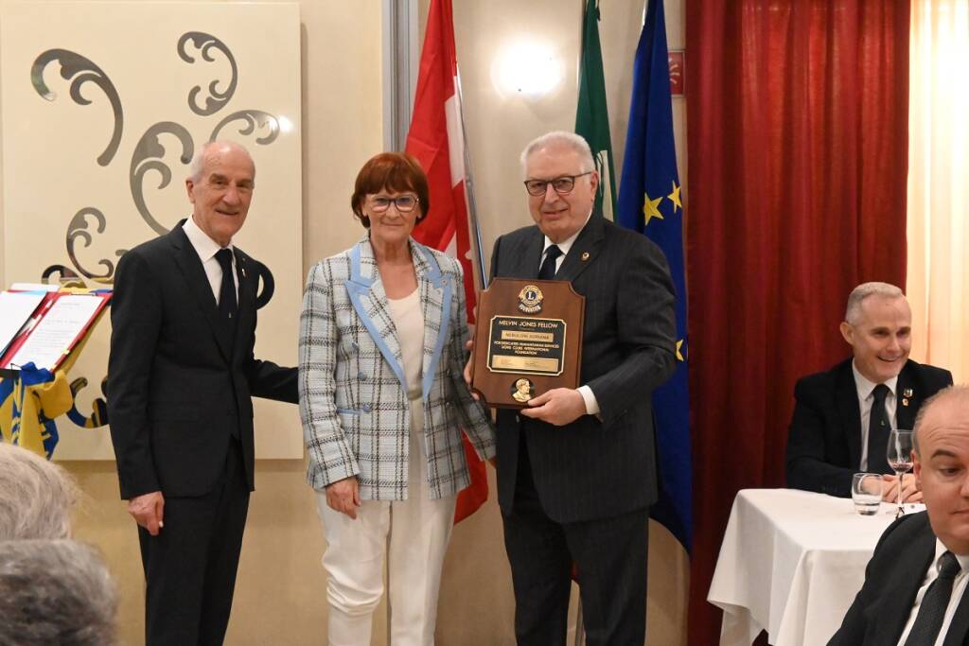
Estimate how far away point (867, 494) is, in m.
2.822
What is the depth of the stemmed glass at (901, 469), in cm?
265.8
